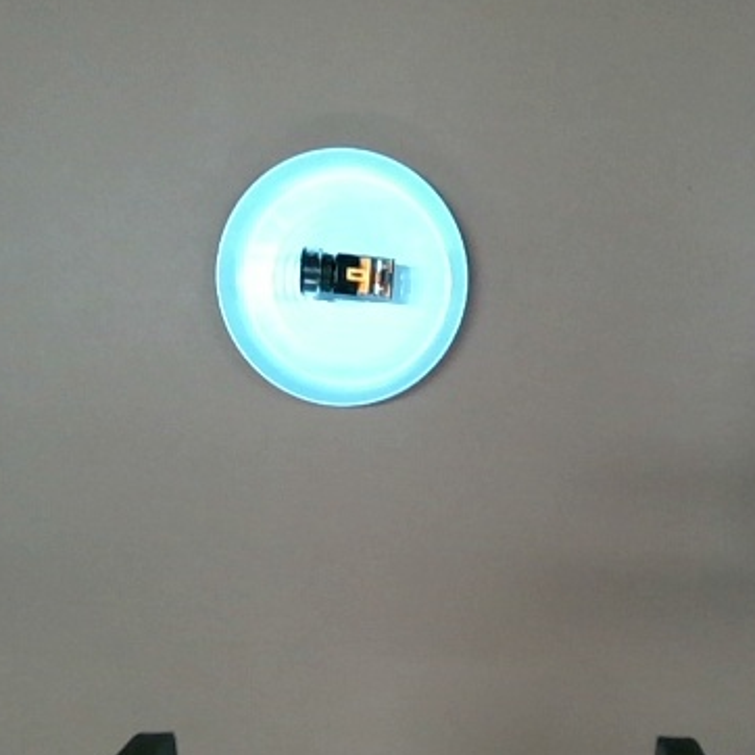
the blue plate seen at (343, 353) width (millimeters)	183
